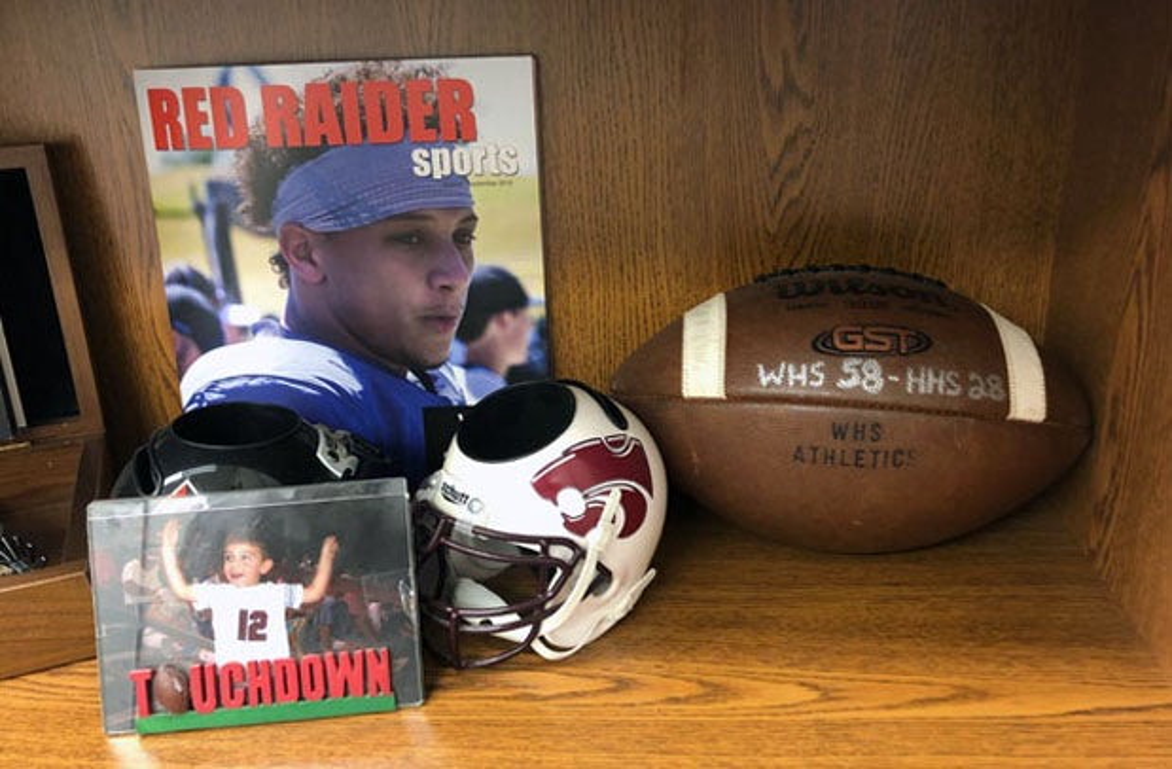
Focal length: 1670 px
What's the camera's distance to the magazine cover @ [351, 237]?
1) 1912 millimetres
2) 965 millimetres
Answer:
2)
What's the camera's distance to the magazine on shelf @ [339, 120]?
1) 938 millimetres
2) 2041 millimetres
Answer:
1)
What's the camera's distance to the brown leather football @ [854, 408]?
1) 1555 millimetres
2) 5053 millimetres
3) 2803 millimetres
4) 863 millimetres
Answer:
4)
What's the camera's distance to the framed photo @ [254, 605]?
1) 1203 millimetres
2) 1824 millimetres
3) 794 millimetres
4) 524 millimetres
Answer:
3)
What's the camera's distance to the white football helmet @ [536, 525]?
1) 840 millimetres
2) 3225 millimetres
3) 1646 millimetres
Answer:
1)
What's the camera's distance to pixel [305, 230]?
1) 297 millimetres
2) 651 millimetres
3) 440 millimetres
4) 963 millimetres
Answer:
4)
